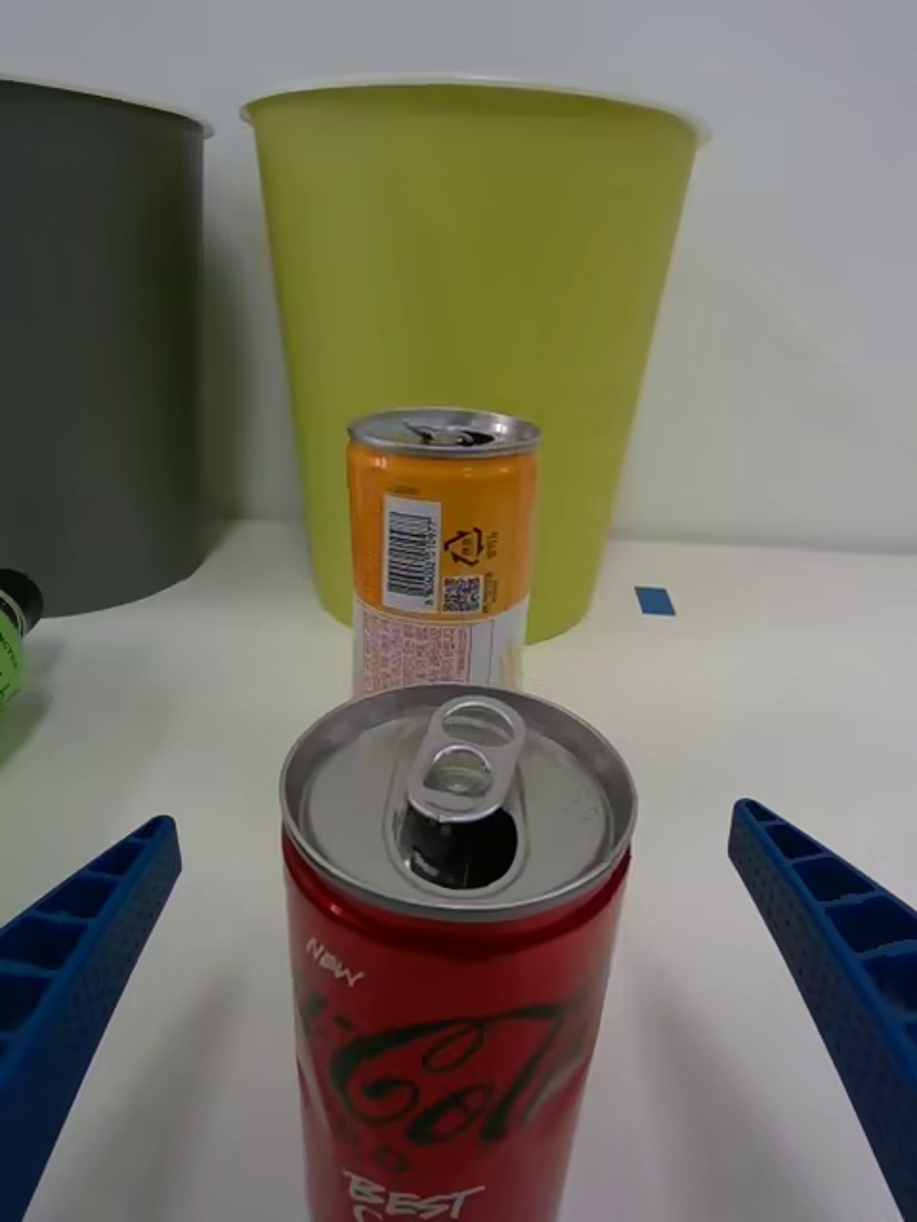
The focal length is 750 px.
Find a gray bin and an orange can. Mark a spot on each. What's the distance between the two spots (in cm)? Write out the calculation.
Gray bin: pixel (100, 231), depth ≈ 31.6 cm
Orange can: pixel (440, 527), depth ≈ 18.5 cm
Difference in the image plane ≈ 20.5 cm
Depth difference = 31.6 - 18.5 = 13.1 cm
Straight-line distance = √(difference in the image plane² + depth difference²) = √(20.5² + 13.1²) = 24.3 cm
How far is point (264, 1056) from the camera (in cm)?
17.9
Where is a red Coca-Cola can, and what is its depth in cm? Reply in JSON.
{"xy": [453, 905], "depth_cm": 9.0}
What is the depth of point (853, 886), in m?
0.118
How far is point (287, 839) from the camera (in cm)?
10.4
